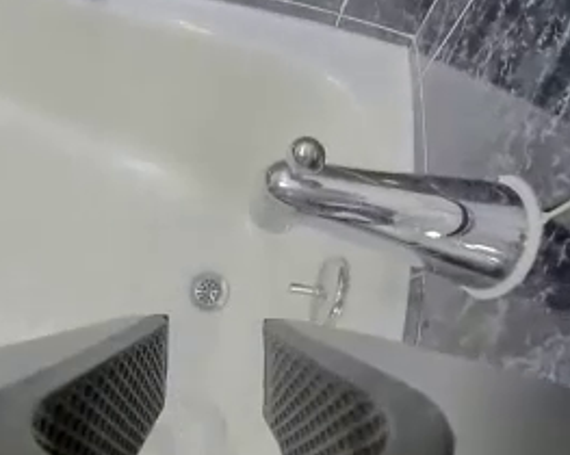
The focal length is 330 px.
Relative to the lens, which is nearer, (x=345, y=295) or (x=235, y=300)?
(x=345, y=295)

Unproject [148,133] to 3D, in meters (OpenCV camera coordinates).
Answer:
(-0.245, -0.166, 0.539)

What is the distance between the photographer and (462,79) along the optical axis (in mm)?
268

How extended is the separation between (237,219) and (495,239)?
478mm

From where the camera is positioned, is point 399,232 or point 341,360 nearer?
point 341,360

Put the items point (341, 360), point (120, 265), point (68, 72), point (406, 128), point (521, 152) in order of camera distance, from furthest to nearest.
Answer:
point (120, 265)
point (68, 72)
point (406, 128)
point (521, 152)
point (341, 360)

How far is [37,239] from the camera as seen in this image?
0.55 m

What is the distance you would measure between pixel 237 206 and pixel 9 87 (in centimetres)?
55.2

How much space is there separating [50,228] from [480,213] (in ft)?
2.23

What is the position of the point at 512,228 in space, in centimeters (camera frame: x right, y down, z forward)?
(12.8, 0.5, 17.5)

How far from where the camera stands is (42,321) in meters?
0.53

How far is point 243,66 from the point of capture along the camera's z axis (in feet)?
1.31

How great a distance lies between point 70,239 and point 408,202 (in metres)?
0.61

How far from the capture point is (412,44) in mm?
394

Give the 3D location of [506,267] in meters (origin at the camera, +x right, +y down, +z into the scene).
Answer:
(0.125, 0.027, 0.179)

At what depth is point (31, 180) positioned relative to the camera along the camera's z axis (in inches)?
21.58

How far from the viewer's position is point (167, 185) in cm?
59.3

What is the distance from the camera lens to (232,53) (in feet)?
1.27

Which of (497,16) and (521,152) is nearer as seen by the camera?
(521,152)

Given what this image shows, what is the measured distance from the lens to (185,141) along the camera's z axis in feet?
1.77

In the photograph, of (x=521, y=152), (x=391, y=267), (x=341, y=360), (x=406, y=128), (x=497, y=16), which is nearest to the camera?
(x=341, y=360)

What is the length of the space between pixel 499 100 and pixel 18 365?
0.29 m

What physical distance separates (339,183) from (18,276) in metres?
0.66
